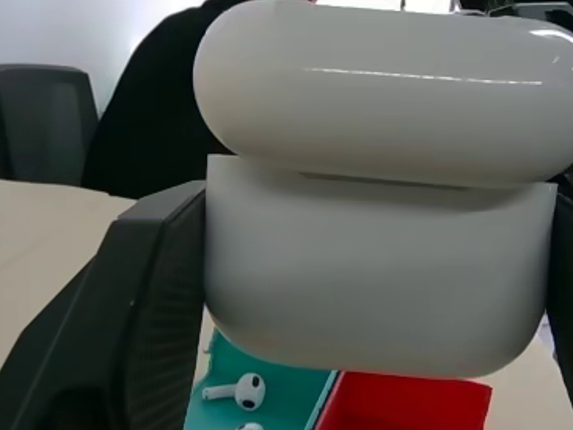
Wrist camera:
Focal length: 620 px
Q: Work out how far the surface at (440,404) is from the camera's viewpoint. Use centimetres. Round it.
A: Roughly 37 cm.
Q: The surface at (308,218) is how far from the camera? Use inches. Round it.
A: Its depth is about 3 in.
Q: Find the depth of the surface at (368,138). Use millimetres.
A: Roughly 79 mm from the viewpoint.
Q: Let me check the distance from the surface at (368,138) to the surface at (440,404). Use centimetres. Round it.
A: Somewhere around 32 cm.
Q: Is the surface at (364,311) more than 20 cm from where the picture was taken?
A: No.
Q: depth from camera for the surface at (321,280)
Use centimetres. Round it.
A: Somewhere near 9 cm.
